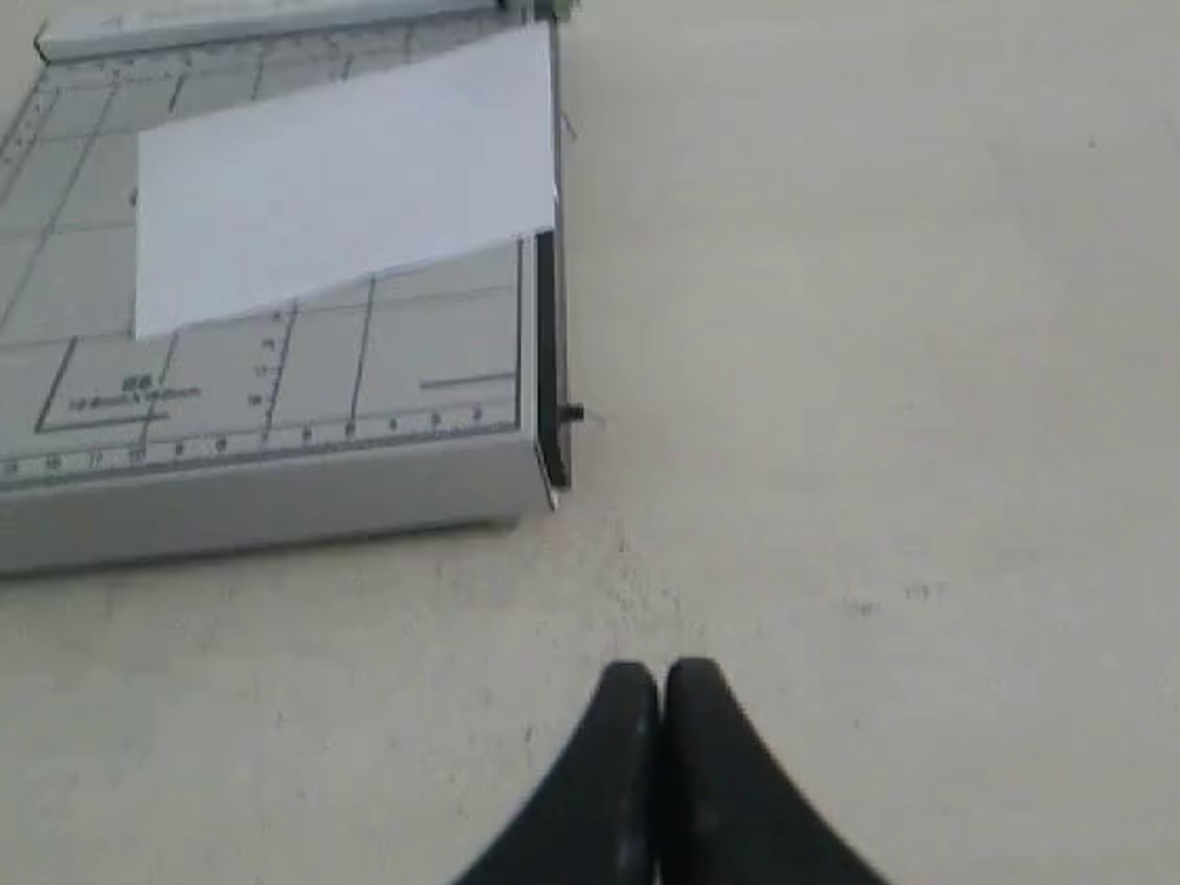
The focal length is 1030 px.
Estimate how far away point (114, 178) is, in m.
0.319
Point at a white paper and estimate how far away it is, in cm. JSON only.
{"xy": [281, 199], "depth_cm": 30.5}
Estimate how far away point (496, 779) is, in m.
0.224
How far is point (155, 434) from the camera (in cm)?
24.7
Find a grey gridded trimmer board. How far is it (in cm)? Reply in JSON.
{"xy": [379, 406], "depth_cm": 24.6}
